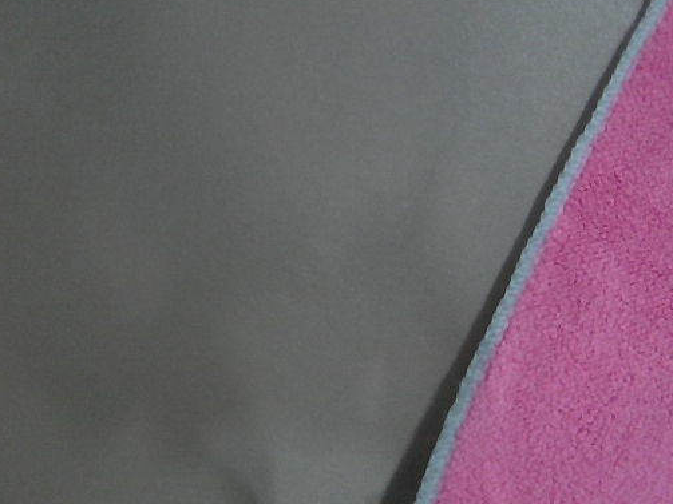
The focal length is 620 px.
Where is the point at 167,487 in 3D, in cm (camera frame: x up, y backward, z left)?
(-6.2, -16.5, 4.5)

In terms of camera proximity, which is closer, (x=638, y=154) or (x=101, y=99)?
(x=101, y=99)

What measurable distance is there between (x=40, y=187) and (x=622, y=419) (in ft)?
0.58

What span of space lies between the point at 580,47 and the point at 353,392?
0.12 m

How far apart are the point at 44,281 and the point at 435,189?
0.350 feet

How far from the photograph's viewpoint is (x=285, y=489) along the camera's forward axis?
17.1 centimetres

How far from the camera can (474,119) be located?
0.18 m

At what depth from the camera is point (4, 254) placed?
0.522 feet

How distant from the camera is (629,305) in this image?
0.608 feet

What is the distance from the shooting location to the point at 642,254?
18.7 centimetres

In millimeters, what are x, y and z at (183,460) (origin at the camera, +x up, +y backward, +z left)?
(-56, -166, 40)

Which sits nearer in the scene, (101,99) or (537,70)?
(101,99)

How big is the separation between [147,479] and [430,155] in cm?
11.7

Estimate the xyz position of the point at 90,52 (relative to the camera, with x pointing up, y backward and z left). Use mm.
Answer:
(50, -163, 62)

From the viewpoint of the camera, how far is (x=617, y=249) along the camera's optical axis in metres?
0.19

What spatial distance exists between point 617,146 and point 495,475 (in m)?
0.11

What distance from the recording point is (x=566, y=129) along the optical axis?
187mm

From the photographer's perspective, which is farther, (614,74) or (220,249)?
(614,74)

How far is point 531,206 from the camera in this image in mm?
184

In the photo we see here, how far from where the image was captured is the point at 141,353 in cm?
16.5
